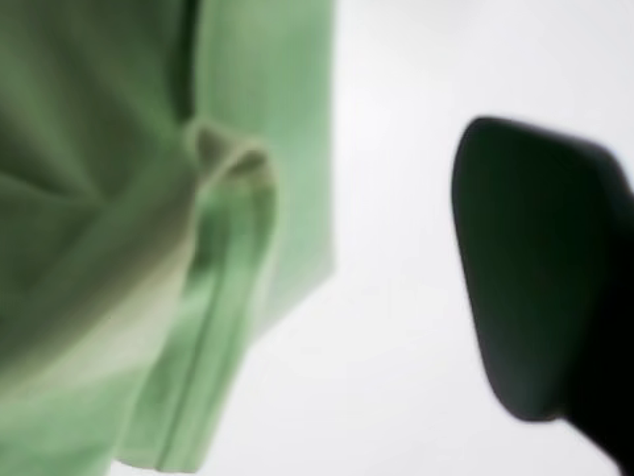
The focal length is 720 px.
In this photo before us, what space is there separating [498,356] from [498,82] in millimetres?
144

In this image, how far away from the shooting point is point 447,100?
21.5 cm

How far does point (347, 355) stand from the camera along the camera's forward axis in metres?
0.24

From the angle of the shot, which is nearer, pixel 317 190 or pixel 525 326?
pixel 525 326

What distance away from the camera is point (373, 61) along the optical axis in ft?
0.65

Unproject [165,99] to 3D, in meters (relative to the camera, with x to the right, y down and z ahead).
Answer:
(-0.036, -0.033, 0.166)

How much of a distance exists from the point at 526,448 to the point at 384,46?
180mm

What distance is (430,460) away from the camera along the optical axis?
27.9cm

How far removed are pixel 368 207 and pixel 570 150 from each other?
14.0 cm

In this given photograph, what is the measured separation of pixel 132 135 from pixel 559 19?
13.2 centimetres

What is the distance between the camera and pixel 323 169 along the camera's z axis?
0.20 metres

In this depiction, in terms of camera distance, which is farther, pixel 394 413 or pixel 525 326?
pixel 394 413

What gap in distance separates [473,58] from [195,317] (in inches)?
4.21

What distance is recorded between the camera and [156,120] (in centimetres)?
16.6

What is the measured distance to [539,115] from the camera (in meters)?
0.23

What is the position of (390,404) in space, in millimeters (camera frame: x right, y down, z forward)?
(24, 56, 257)

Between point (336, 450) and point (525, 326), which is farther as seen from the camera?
point (336, 450)

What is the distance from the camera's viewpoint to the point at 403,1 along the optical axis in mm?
194

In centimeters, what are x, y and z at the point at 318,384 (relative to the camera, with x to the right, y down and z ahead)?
(-0.1, 4.7, 23.8)

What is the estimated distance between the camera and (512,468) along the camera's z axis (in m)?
0.30

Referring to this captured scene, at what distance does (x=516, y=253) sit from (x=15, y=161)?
0.09 m
